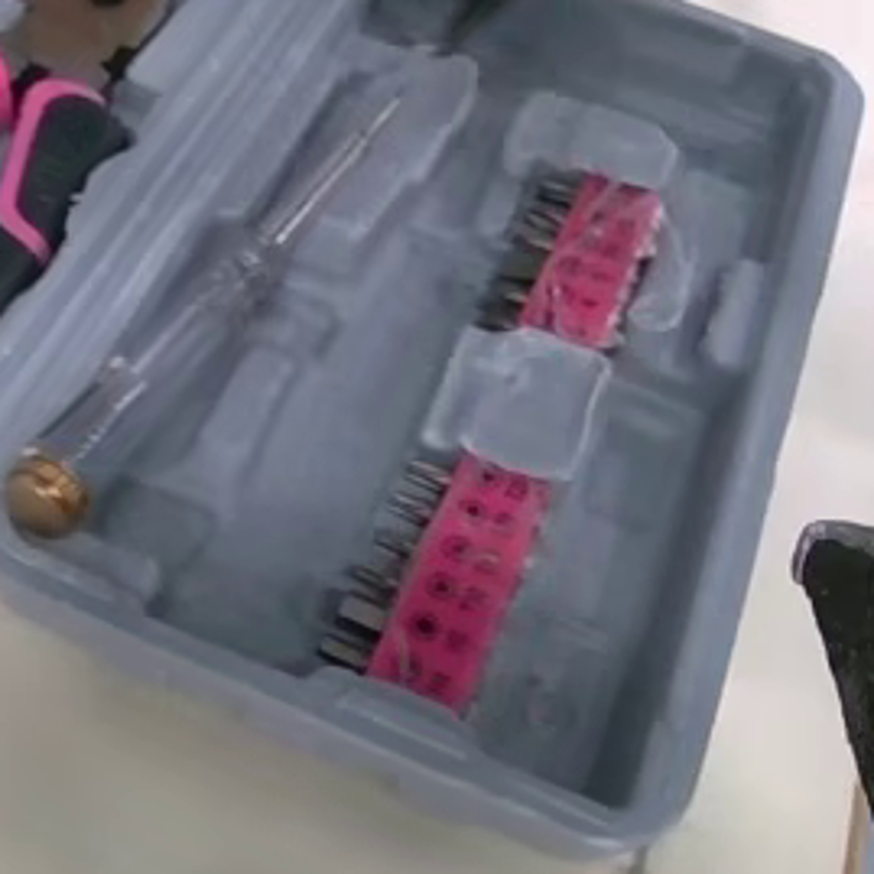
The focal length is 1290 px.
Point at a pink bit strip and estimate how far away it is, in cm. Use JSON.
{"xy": [579, 297], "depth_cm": 24.5}
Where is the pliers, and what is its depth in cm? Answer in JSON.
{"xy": [37, 86], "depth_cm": 26.1}
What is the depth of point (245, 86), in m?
0.27
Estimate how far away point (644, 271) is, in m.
0.25
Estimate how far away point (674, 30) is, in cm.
29.1
